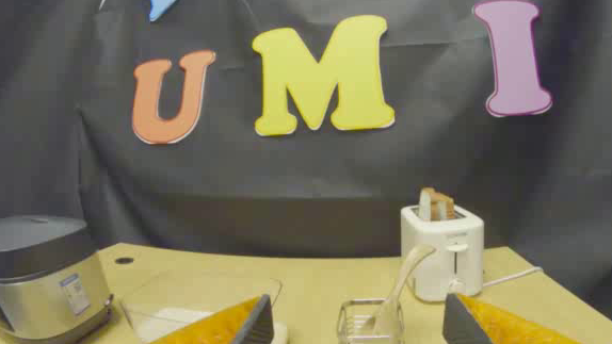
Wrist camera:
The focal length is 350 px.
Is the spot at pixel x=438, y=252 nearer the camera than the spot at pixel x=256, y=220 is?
Yep.
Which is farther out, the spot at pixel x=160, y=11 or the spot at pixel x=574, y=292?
The spot at pixel x=160, y=11.
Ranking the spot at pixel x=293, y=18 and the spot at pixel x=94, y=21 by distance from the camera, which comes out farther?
The spot at pixel x=94, y=21.
